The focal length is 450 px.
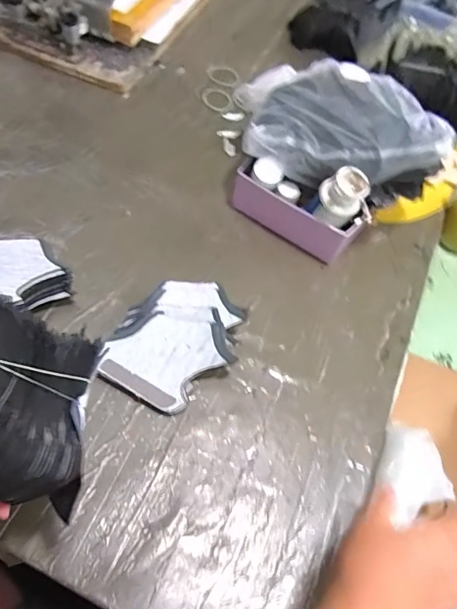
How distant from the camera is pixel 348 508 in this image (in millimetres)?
444

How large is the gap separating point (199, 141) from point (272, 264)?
0.864 ft

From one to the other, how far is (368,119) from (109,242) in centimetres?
34.3

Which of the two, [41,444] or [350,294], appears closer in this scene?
[41,444]

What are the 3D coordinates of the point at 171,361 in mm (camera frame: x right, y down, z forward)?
(-63, 64, 484)

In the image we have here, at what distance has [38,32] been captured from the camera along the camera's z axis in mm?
782

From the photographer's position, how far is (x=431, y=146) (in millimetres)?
560

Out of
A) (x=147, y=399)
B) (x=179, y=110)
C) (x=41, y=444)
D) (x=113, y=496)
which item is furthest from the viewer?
(x=179, y=110)

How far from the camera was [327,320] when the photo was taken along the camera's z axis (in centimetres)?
57.7

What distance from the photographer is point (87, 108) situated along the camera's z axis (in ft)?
2.432

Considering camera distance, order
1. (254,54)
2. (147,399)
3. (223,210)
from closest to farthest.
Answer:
(147,399), (223,210), (254,54)

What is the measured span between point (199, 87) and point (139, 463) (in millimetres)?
656

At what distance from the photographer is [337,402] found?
511 mm

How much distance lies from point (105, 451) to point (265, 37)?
85.0 cm

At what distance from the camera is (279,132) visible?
0.607 metres

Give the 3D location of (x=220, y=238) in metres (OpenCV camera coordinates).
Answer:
(-0.014, -0.088, 0.635)

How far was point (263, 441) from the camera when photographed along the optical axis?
1.553ft

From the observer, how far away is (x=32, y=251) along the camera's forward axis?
1.632 ft

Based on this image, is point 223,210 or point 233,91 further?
point 233,91

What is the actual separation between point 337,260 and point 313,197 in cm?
9.0

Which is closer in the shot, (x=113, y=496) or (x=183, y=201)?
(x=113, y=496)

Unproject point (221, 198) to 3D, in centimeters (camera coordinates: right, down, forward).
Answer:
(-1.4, -15.1, 67.7)

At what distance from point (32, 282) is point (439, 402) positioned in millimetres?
511
